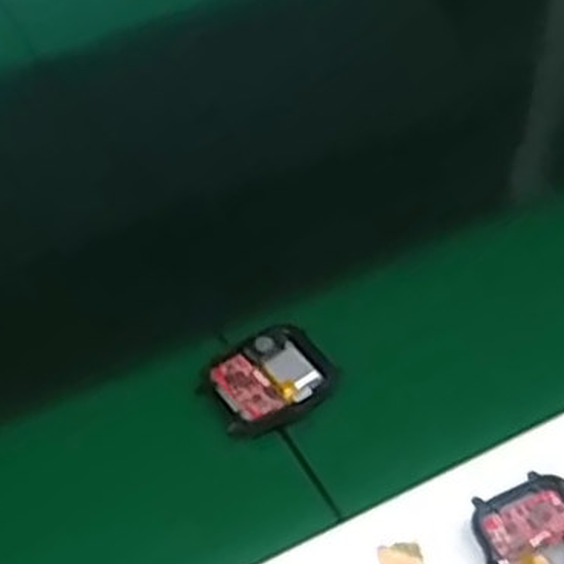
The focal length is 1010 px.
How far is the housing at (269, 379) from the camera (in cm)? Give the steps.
Edges: (223, 410), (319, 350)
Actual size ≈ 4.2 cm
Size in the image = sqrt((319 - 223)^2 + (410 - 350)^2) = 113 px
Depth = focal length * actual size / size in the image = 1010 * 4.2 / 113 = 37.5 cm
